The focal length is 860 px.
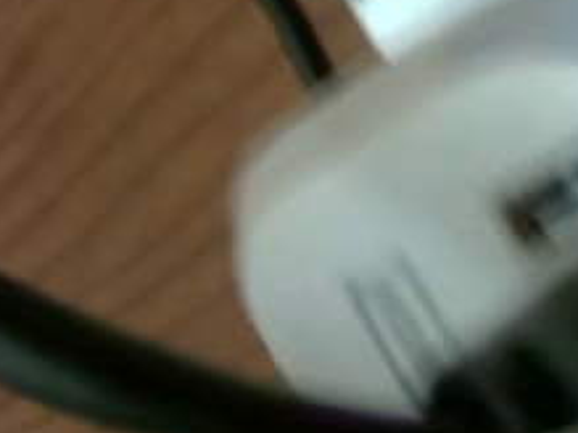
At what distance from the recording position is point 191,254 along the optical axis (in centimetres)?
18.3

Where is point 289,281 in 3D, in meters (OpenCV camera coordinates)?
(0.000, 0.006, 0.088)

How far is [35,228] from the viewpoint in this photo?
21.1 centimetres

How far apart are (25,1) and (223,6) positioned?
5.3cm

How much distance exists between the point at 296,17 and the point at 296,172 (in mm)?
68

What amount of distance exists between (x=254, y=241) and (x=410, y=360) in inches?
0.81

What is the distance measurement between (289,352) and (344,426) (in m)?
0.04

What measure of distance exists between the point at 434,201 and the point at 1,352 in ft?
0.14

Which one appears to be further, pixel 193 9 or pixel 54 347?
pixel 193 9

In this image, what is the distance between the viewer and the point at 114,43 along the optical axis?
0.18 m

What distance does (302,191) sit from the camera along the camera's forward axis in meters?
0.08

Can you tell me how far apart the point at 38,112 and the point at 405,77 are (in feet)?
0.45

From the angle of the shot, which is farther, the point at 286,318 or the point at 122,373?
the point at 286,318

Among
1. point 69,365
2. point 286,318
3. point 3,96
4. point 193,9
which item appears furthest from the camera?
point 3,96

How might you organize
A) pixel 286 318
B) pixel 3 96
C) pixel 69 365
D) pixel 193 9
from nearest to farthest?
pixel 69 365
pixel 286 318
pixel 193 9
pixel 3 96

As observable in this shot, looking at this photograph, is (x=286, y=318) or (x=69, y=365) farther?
(x=286, y=318)

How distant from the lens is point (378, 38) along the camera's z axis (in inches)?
4.39

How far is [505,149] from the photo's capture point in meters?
0.07

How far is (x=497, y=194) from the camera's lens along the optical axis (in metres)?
0.07

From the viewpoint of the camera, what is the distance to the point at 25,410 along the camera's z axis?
23.5cm

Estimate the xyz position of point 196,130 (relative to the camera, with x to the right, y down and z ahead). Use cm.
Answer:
(-1.7, -1.7, 17.2)

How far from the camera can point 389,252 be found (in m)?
0.08

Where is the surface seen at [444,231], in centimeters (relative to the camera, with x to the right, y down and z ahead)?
(1.4, 0.1, 7.5)
